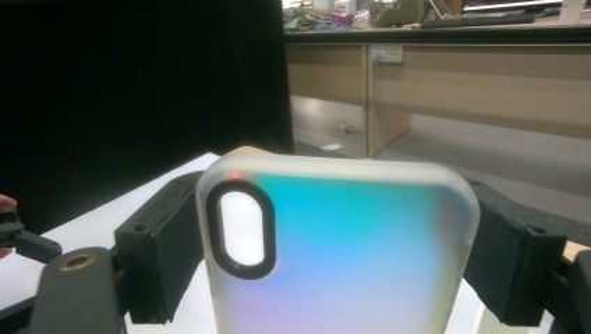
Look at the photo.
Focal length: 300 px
viewer distance to point (519, 52): 122 centimeters
real distance the translucent phone case at (338, 251) to point (519, 52): 153 centimeters
the translucent phone case at (338, 251) z-depth: 7 centimeters
dist point (148, 169) to point (509, 92): 150 centimeters
point (389, 212) camera depth: 7 centimeters
point (56, 171) depth: 84 centimeters
point (205, 135) vs point (14, 149) depth delta: 58 centimeters
sensor-to-point (148, 169) distance: 109 centimeters
